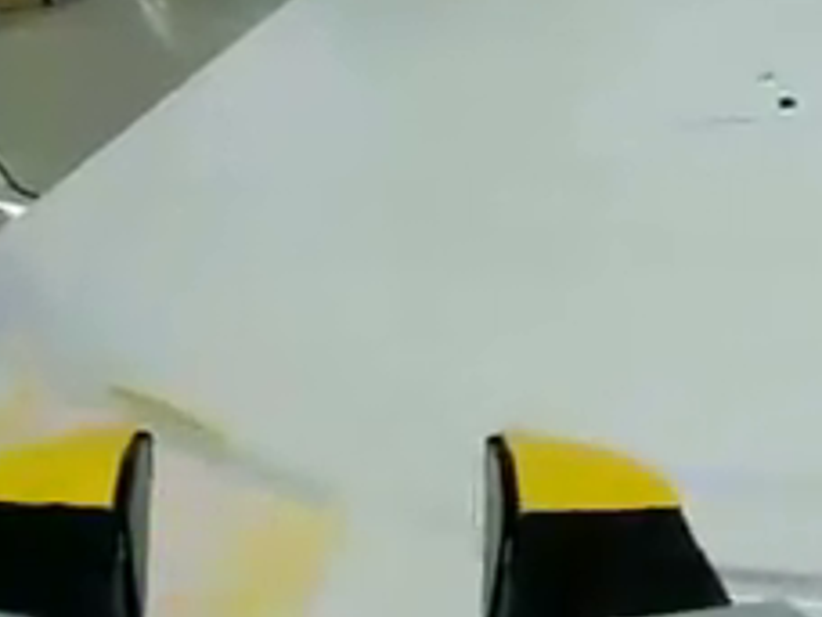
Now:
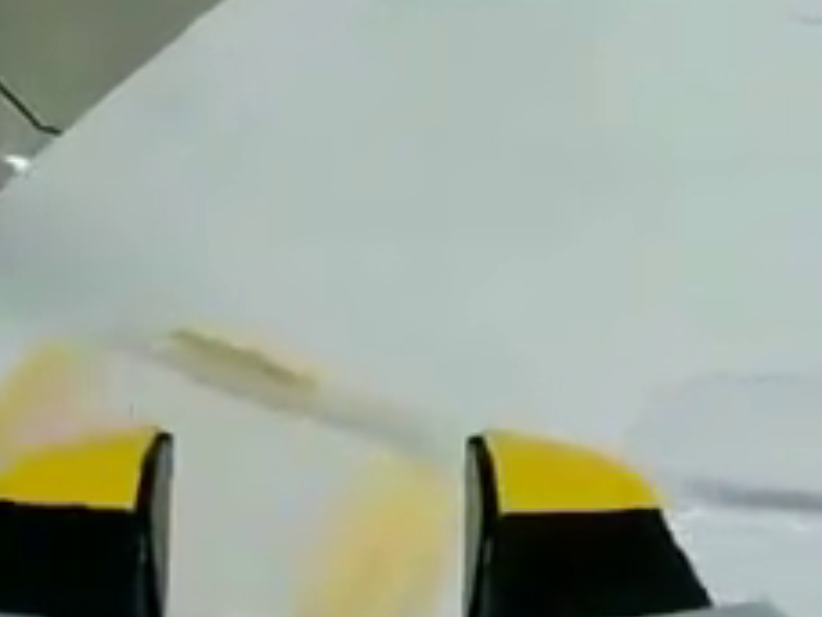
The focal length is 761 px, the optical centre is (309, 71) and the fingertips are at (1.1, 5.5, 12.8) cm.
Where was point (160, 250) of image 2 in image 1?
[121, 314]
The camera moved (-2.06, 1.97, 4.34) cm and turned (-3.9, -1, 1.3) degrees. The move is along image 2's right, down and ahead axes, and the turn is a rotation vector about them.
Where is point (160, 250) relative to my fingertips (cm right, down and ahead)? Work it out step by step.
In image 1: (121, 314)
Lens distortion: too large to triangulate
Depth ≈ 35.8 cm
Right of the camera ≈ -7.2 cm
Down from the camera ≈ 8.7 cm
Offset = (right, down, depth) - fingertips = (-7.2, 8.7, 35.8) - (1.1, 5.5, 12.8) = (-8.3, 3.2, 23.0) cm
Between the fingers? no
